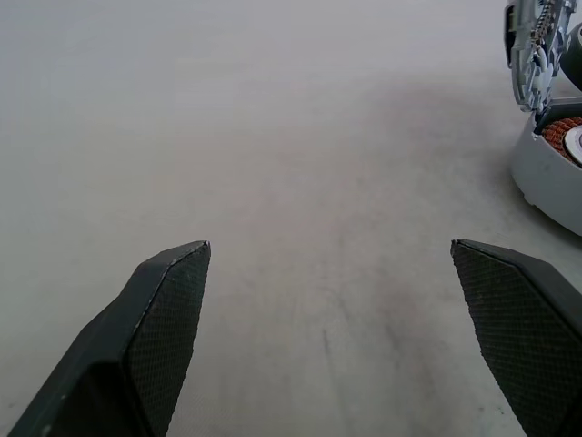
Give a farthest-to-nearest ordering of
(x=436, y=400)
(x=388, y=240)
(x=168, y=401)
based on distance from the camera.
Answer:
1. (x=388, y=240)
2. (x=436, y=400)
3. (x=168, y=401)

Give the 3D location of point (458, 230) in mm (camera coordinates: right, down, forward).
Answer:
(65, 4, 136)

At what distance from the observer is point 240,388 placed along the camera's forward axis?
86mm

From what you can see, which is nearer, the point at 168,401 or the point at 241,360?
the point at 168,401

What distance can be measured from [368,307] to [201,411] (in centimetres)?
5.6

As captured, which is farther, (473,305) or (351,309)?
(351,309)

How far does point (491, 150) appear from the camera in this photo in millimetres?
171

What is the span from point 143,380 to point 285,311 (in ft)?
0.173

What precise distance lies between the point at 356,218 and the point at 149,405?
9.8cm

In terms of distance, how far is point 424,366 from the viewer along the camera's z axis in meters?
0.096

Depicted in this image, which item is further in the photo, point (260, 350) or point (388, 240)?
point (388, 240)

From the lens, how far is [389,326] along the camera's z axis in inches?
4.13

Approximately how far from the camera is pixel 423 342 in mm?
100

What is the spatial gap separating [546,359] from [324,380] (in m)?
0.051

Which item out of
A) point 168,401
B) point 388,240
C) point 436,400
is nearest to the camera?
point 168,401

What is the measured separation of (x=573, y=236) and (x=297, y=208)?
10.8 cm

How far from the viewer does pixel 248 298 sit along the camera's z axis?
0.355ft

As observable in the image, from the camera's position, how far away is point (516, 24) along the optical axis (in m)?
0.127

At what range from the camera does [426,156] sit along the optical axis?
167 mm

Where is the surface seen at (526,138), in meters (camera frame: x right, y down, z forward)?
(0.095, -0.033, 0.141)

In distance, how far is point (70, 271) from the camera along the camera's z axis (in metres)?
0.114

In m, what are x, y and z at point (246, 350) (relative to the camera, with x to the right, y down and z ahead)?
(-0.011, 0.035, 0.095)
